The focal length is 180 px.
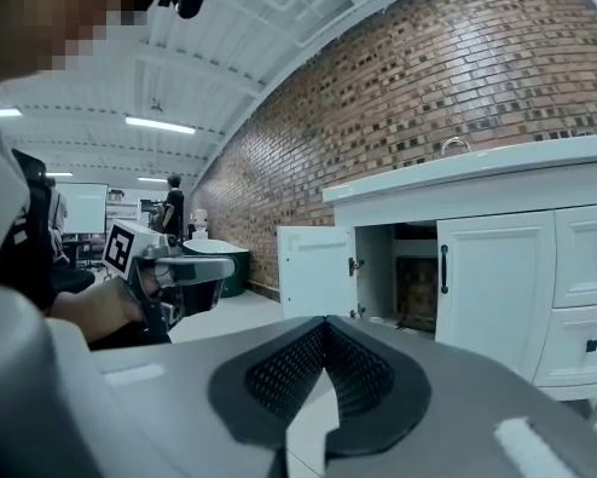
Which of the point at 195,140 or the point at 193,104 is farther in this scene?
the point at 195,140

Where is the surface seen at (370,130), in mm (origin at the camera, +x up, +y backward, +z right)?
(670, -952, 427)

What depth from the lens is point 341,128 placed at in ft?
3.69

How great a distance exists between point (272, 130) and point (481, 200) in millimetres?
2030

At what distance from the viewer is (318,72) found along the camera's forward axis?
1.26 m

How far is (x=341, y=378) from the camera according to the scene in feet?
0.28

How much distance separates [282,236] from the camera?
1.418 feet

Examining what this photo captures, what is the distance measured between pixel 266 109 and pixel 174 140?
2.79 metres

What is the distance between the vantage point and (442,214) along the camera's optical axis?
36.9 cm

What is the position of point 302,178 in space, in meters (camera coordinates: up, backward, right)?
(0.500, -1.466, 0.028)

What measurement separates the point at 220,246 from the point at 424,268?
8.299ft

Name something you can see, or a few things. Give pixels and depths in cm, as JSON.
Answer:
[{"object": "open door", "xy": [314, 271], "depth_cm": 49.1}]

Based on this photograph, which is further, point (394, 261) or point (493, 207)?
point (394, 261)

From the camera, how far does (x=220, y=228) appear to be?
328.3 centimetres

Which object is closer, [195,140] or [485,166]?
[485,166]

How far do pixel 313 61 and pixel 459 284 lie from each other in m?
2.06

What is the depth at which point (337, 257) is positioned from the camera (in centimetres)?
54.5

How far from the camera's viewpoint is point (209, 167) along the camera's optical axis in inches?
157.79
